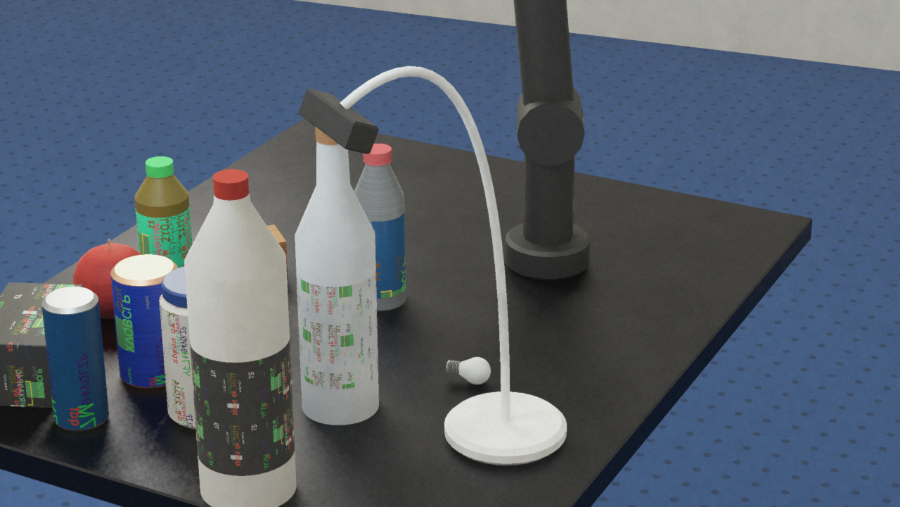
distance camera the bottle at pixel (163, 213)
Reply in plain English. -> The bottle at pixel (163, 213) sits about 2.12 metres away.
Roughly how far is the bottle at pixel (163, 213) from the bulb at pixel (470, 370) in the actual scene? Reply in plain English. -> 0.42 metres
how far away is the bulb at pixel (470, 370) from the camera in this shot
Reply in plain English. -> The depth is 1.93 metres.
How far is point (89, 427) from me, looking through this camera? Reply in plain English. -> 1.86 metres, roughly.
Please report the distance between the lens and point (393, 199). Reply in plain English. -> The camera is 2.04 metres from point (393, 199).
how far away is point (761, 293) from the camera in this shot
Reply in plain English. -> I'd estimate 2.17 metres.
Camera distance of point (569, 156)? Reply in plain English. -> About 2.10 metres.
